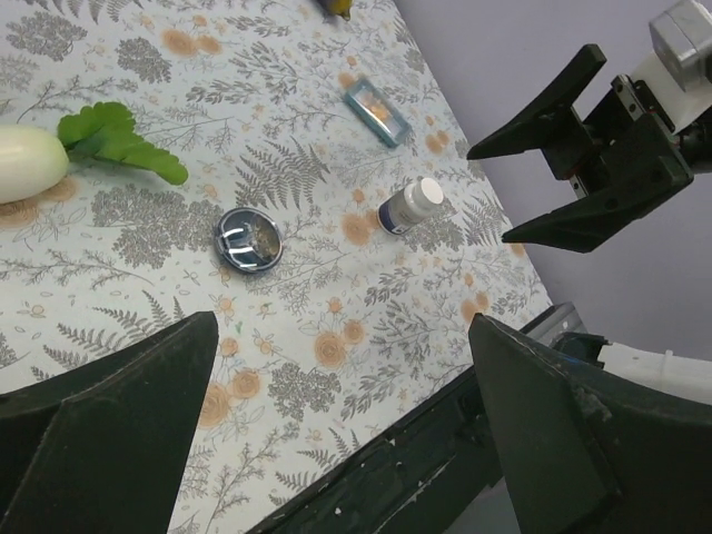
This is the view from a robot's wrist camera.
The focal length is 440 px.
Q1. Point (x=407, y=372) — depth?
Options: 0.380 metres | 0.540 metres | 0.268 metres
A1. 0.540 metres

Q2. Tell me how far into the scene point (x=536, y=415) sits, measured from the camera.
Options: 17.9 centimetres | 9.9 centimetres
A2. 9.9 centimetres

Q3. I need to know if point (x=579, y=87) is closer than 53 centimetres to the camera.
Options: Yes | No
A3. Yes

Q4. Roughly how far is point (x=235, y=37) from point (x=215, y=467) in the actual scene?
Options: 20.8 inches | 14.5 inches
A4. 20.8 inches

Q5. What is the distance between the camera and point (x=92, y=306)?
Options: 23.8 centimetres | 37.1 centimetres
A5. 37.1 centimetres

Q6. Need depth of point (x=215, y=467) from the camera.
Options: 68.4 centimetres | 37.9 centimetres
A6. 37.9 centimetres

